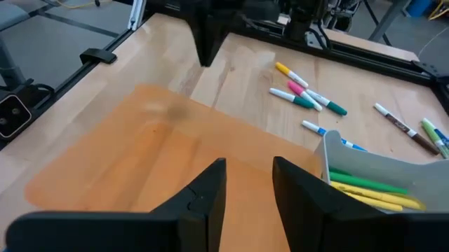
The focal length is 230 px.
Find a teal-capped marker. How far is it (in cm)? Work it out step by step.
Location: (331, 105)
Edges: (306, 90), (345, 114)
Size in pixels = √((345 − 306)² + (114 − 90)²) = 46 px
Actual size ≈ 8.7 cm
Depth = focal length × actual size / size in pixels = 230 × 8.7 / 46 = 43.5 cm
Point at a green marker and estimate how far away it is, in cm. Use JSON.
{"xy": [429, 128], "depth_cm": 43.7}
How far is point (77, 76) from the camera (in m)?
0.386
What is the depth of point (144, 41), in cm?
48.3
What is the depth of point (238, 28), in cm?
56.0
